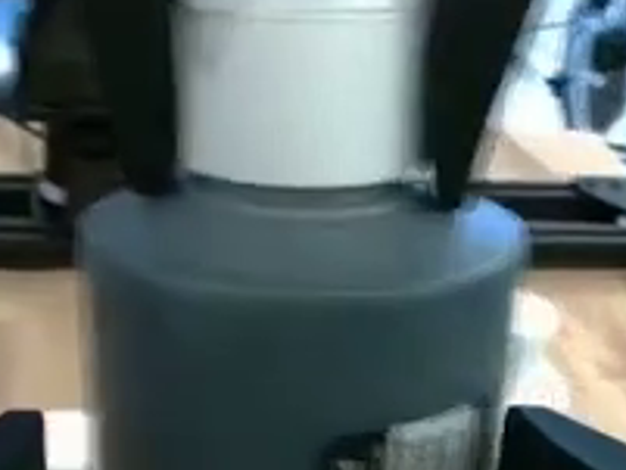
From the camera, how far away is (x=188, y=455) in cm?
10.1

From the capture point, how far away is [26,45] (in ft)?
1.57

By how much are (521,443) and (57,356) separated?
0.42 m

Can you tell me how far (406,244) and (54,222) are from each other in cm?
48.0

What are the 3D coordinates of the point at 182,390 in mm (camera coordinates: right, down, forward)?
(-13, 15, 99)

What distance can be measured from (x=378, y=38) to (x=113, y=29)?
2.7cm

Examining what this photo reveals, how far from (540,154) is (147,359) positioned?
68.5 centimetres

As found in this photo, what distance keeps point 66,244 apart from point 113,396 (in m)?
0.46

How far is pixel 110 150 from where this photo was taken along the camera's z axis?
53.7 cm

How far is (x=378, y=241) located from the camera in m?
0.10

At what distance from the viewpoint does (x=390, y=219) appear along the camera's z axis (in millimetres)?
103

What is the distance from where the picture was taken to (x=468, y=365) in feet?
0.34

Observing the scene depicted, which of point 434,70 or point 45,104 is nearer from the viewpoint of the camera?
point 434,70

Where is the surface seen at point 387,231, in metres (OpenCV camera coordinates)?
(0.007, 0.000, 0.102)

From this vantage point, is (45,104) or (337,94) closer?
(337,94)

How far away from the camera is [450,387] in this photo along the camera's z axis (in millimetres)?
101

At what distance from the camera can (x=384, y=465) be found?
0.327 ft

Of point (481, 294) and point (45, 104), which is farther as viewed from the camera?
point (45, 104)

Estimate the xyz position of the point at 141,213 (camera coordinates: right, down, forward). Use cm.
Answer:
(-1.8, -0.2, 10.7)

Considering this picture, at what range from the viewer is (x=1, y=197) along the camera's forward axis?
0.58 m
